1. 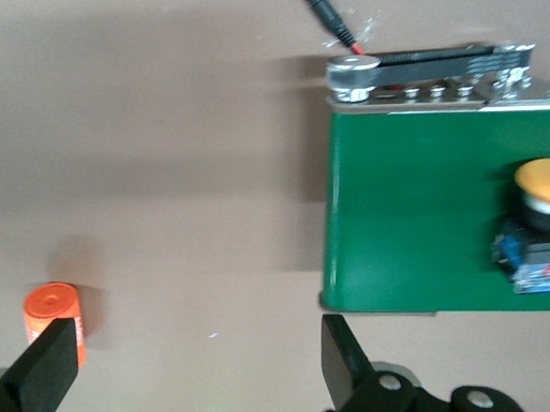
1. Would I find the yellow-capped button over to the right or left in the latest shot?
right
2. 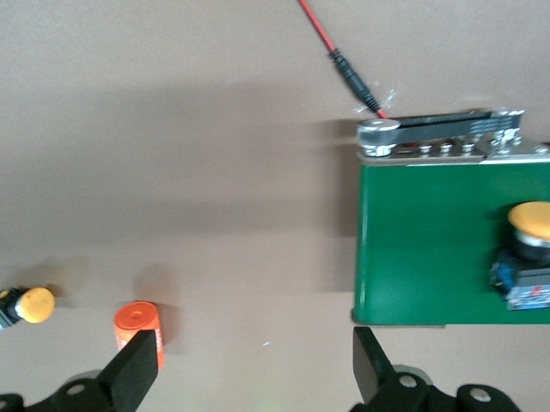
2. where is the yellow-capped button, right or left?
right
